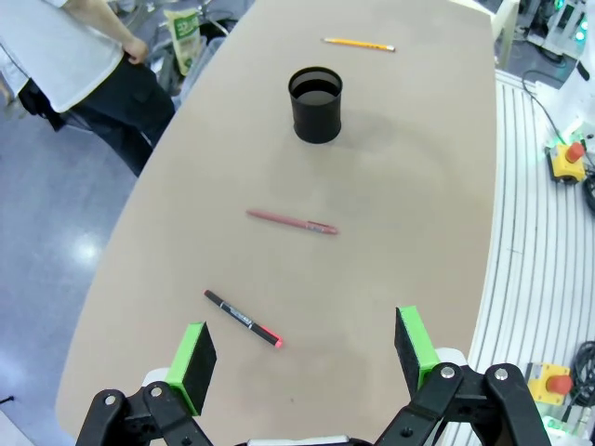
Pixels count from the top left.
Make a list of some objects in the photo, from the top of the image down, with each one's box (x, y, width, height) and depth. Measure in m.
black cup: [288, 67, 55, 77], 0.536 m
pink pen: [246, 210, 92, 25], 0.500 m
black marker: [204, 290, 79, 58], 0.448 m

